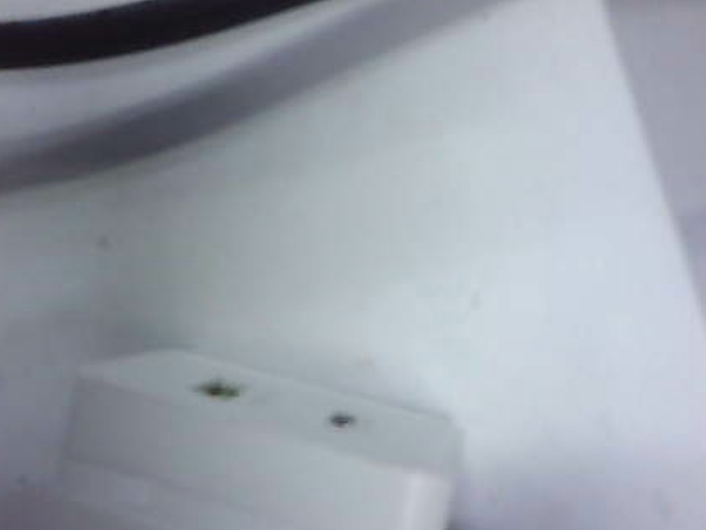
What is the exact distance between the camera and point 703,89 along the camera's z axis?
150 millimetres

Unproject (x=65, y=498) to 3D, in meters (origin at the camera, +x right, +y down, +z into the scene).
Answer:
(-0.031, 0.025, 0.082)

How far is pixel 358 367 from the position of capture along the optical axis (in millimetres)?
108

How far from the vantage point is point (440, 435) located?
3.75 inches

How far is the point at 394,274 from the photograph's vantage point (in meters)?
0.107

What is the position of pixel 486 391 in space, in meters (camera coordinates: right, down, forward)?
(0.018, 0.017, 0.105)

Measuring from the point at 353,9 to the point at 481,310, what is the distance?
45mm

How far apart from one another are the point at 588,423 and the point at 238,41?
7.1 cm

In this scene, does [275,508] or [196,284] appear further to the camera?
[196,284]

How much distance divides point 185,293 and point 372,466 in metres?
0.048

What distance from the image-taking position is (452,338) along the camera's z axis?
0.348 ft

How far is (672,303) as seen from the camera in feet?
0.332

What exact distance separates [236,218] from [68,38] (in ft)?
0.110

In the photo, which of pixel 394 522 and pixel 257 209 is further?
pixel 257 209

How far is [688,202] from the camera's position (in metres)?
0.151

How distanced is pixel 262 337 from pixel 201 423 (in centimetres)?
3.2

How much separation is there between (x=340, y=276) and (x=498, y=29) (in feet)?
0.130

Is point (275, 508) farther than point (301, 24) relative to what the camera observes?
No

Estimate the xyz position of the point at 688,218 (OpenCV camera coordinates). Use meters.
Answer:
(0.063, -0.009, 0.151)

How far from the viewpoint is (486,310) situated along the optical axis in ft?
0.345

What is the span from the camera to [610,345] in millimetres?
103
